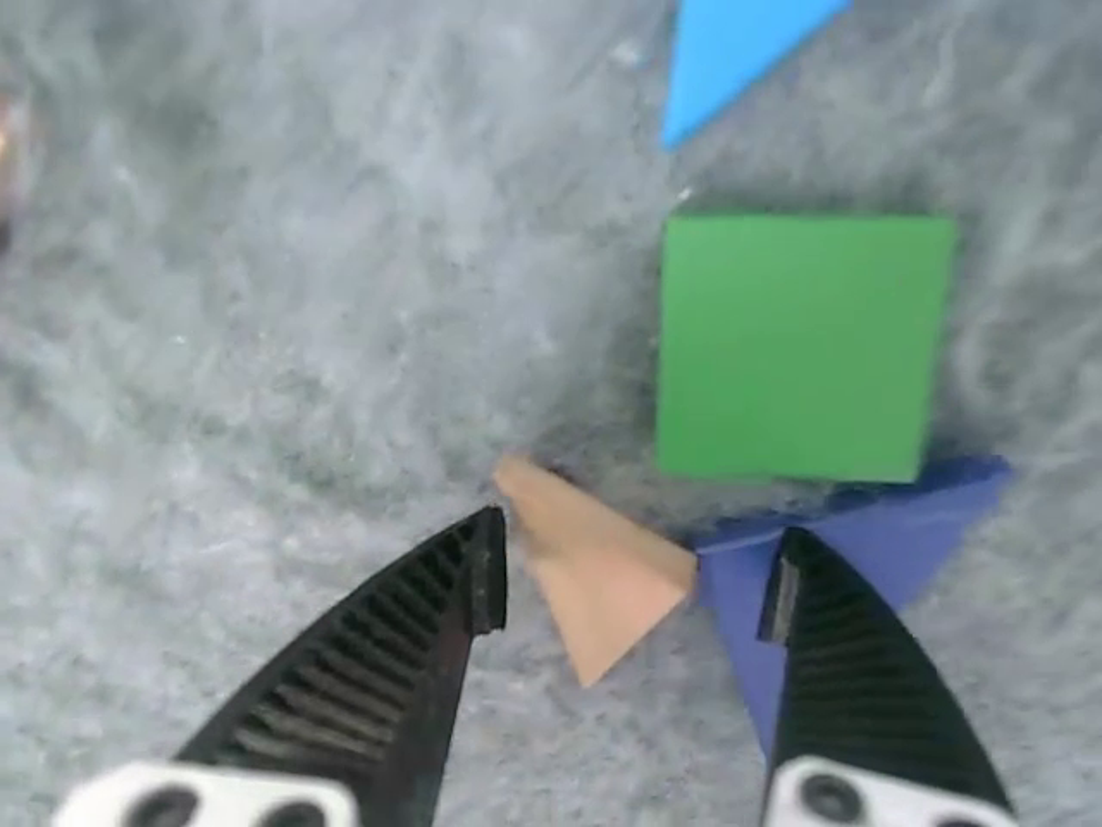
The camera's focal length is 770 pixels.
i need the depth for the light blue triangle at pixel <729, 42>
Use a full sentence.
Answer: The estimated depth of the light blue triangle at pixel <729, 42> from the camera is 8.1 centimeters.
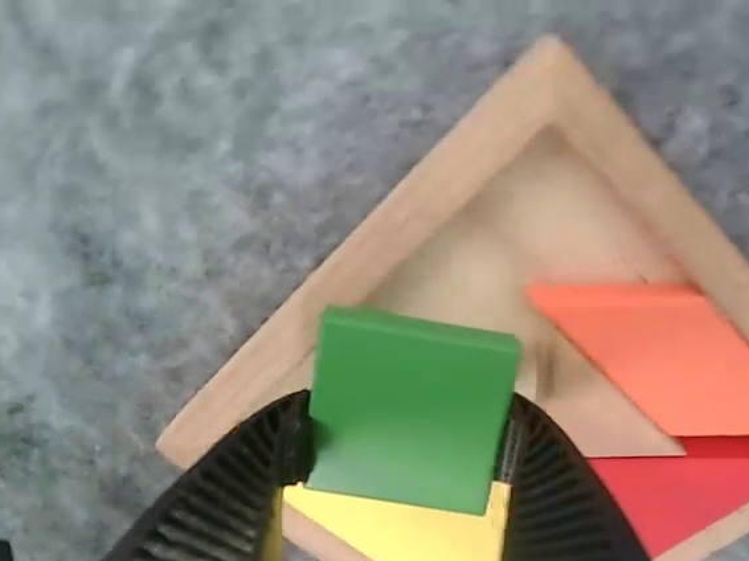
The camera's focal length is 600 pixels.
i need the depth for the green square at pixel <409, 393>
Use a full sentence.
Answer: The estimated depth of the green square at pixel <409, 393> from the camera is 11.0 centimeters.
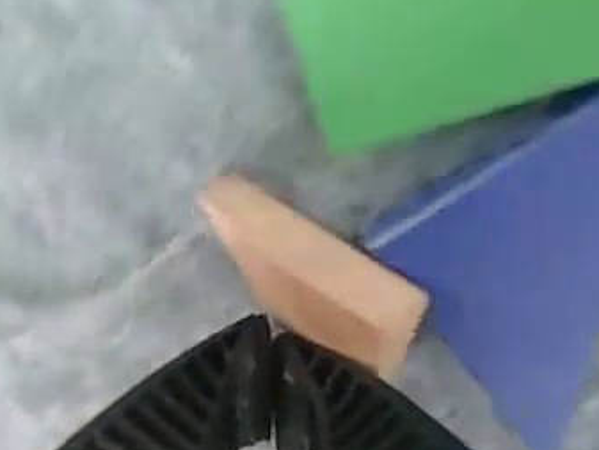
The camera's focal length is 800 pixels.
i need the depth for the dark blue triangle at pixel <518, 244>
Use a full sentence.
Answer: The estimated depth of the dark blue triangle at pixel <518, 244> from the camera is 11.0 centimeters.
